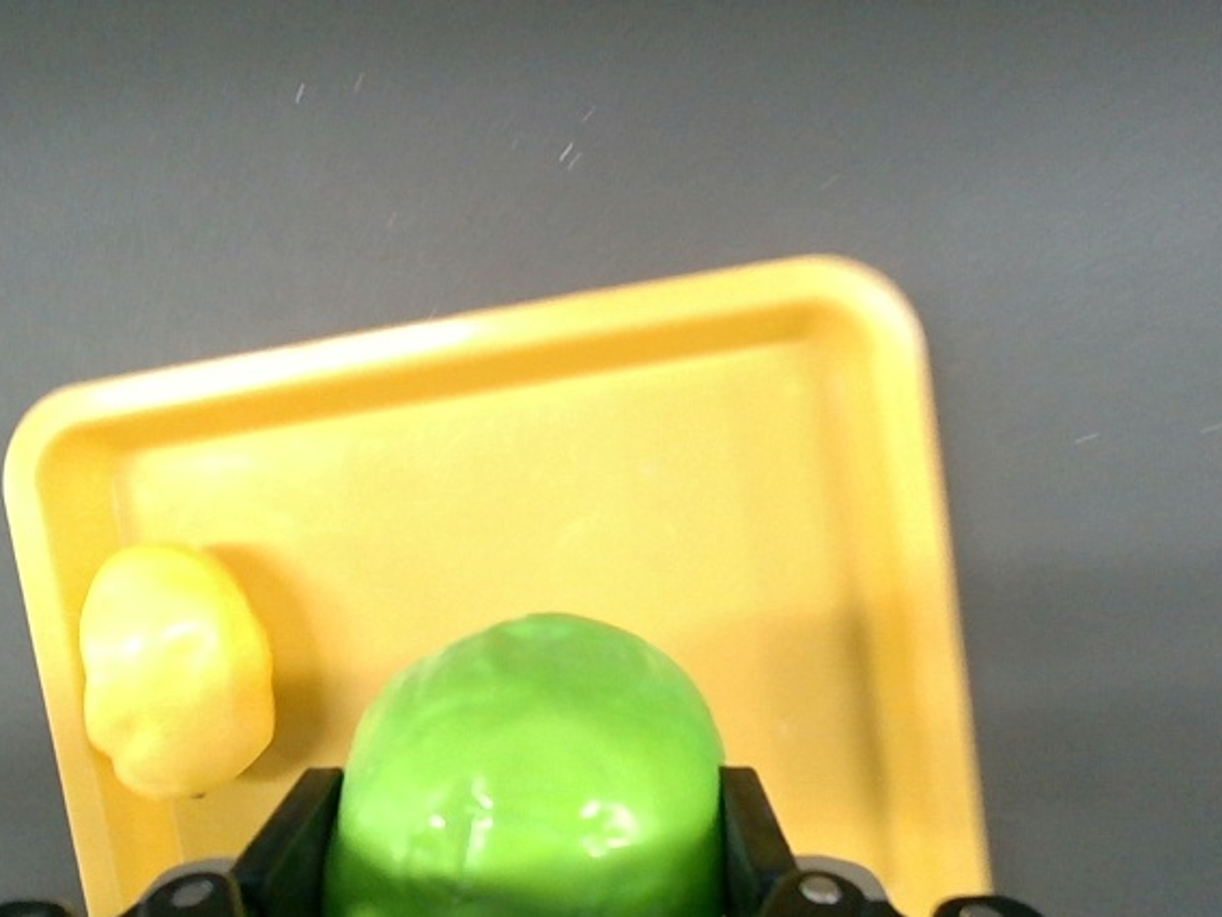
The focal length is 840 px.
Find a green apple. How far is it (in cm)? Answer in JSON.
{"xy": [526, 831], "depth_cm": 11.7}
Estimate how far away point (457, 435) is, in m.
0.315
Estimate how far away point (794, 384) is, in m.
0.305
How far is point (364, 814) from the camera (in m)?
0.128
